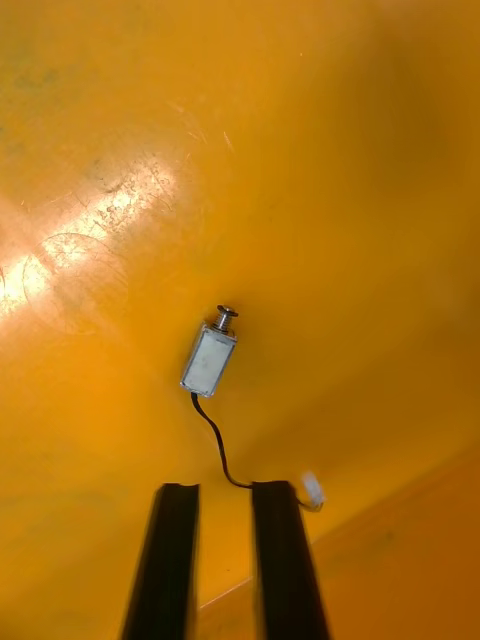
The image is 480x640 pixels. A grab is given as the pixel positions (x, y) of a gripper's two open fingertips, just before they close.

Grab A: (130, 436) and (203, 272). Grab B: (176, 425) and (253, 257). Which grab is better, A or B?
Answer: B

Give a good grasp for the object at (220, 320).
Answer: [[161, 327], [260, 366]]

